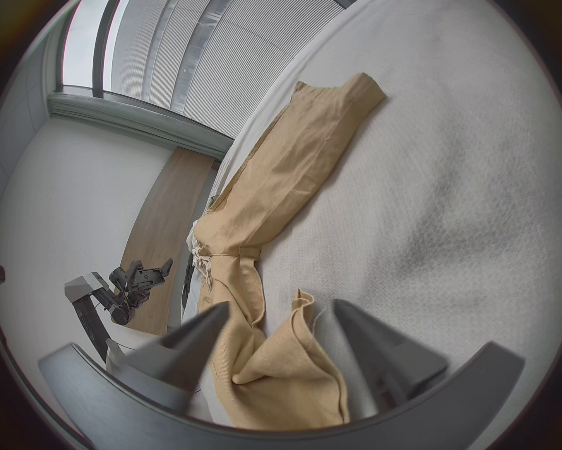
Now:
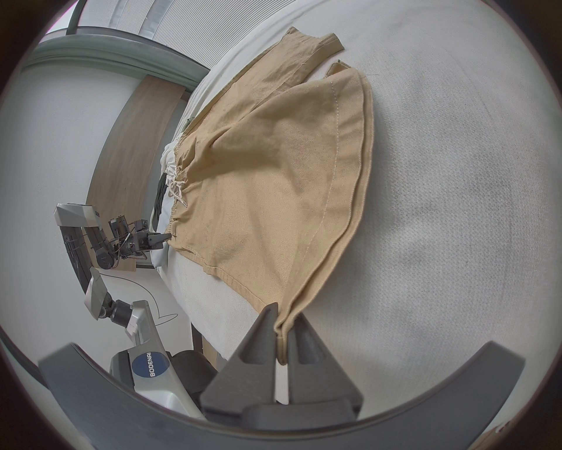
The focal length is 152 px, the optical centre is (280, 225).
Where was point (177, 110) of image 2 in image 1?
[208, 180]
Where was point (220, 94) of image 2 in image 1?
[237, 174]
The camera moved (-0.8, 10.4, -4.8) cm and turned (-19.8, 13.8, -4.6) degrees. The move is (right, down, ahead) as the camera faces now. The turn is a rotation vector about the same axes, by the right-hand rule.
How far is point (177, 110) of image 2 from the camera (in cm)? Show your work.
Same point in image 1: (208, 180)
Lens distortion: too large to triangulate
Depth ≈ 89.0 cm
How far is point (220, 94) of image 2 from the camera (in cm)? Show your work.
Same point in image 1: (237, 174)
Lens distortion: too large to triangulate
Depth ≈ 31.3 cm
